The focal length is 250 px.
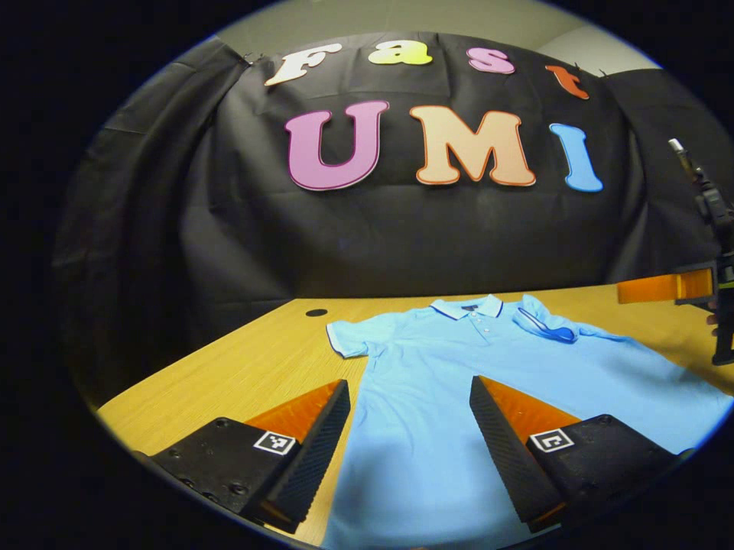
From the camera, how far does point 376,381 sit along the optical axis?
251 millimetres

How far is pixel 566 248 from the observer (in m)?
0.525

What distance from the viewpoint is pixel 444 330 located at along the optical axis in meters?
0.378

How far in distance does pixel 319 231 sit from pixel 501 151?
560mm

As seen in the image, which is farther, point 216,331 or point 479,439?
point 216,331

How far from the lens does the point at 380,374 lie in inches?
10.42

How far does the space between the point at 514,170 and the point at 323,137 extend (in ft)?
1.791

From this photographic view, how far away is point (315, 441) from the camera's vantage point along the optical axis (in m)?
0.077

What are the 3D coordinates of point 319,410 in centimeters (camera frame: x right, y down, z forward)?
(-2.7, 7.4, 10.2)

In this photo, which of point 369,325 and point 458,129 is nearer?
point 369,325

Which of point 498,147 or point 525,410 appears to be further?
point 498,147

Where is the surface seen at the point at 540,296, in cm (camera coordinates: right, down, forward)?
(42.1, 6.0, 48.9)

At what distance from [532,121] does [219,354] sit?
3.319 feet

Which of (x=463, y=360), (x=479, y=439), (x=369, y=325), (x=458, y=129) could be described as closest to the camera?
(x=479, y=439)

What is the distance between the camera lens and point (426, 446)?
5.53 inches

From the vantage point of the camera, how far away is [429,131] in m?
0.547

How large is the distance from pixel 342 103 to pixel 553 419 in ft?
2.807

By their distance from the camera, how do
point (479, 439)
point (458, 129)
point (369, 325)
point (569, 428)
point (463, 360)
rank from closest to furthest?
1. point (569, 428)
2. point (479, 439)
3. point (463, 360)
4. point (369, 325)
5. point (458, 129)

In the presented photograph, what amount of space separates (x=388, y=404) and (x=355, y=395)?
41 mm

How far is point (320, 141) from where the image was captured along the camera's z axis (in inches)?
23.35

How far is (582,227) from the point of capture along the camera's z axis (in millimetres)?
498

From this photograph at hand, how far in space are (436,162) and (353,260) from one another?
0.371m

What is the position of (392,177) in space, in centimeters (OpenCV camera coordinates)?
(5.8, -28.7, 58.6)
